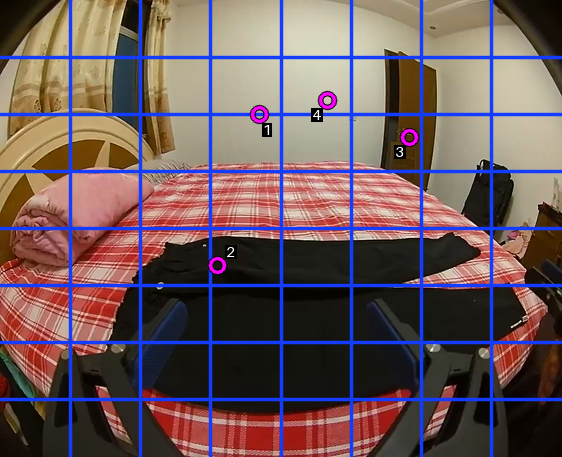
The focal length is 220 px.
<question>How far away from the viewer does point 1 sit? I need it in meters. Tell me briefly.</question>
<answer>Roughly 2.02 metres from the viewpoint.</answer>
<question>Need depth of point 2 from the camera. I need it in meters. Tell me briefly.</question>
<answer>Its depth is about 0.40 metres.</answer>
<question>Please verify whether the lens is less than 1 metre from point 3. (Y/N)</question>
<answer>N</answer>
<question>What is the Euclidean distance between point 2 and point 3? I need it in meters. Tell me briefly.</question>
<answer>Somewhere around 2.66 metres.</answer>
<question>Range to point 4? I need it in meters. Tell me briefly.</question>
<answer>The camera is 1.97 metres from point 4.</answer>
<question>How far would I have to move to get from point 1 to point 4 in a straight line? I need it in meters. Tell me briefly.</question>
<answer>~0.78 metres</answer>
